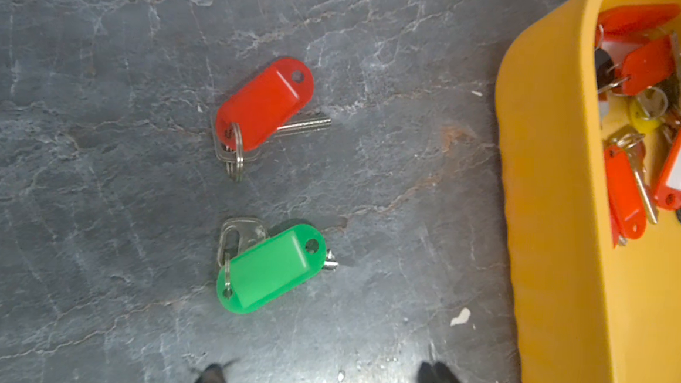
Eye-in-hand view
A ruler laid along the red-tagged key seen at (274, 96) would read about 4.9 cm.
The real-world width of the green tag seen at (286, 260) is close to 2.2 cm.
In the real world, the longest dimension of the green tag seen at (286, 260) is about 4.9 cm.
As far as I can tell, the green tag seen at (286, 260) is 16.8 cm from the camera.
